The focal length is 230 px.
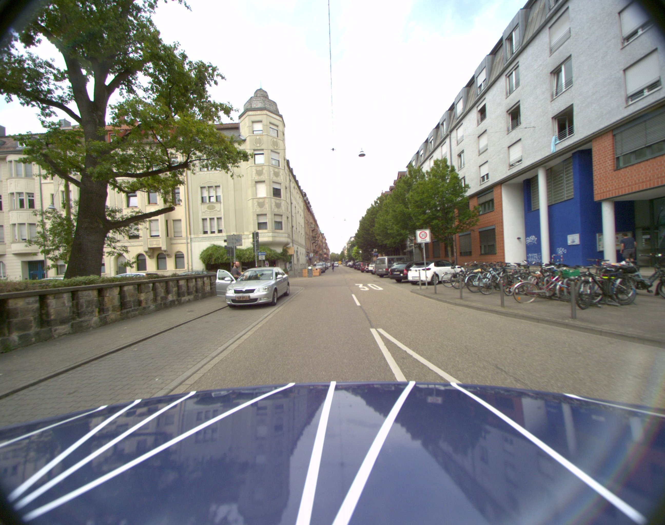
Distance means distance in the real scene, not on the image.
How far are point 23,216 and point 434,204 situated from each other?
43.6m

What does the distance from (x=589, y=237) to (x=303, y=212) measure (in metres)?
42.2

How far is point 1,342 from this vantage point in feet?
14.3

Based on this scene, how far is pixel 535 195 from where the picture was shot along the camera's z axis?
17.8 metres

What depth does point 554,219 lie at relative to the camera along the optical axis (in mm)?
15422

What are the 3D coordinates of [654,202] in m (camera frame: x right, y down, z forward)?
(17.62, -3.46, 12.83)

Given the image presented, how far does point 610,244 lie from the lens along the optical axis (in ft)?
39.2

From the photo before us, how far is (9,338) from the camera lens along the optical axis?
4.37 metres

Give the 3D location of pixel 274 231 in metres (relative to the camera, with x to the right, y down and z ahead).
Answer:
(-6.54, -3.68, 25.80)

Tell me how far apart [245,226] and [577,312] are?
87.2 ft

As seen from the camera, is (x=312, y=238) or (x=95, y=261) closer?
(x=95, y=261)

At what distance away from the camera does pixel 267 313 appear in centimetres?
801

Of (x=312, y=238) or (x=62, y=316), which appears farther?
(x=312, y=238)

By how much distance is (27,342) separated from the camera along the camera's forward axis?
4.66 meters

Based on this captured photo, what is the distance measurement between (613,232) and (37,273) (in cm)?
5147

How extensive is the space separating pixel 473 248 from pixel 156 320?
2550cm

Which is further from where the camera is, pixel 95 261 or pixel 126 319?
pixel 95 261

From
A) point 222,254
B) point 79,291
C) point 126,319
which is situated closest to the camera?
point 79,291

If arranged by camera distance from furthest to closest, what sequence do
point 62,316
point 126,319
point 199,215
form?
point 199,215 > point 126,319 > point 62,316

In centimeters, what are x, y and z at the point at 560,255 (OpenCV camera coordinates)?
(1460, -60, 1507)

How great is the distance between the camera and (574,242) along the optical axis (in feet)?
45.5

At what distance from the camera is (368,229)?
1843 inches

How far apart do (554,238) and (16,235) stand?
169 ft
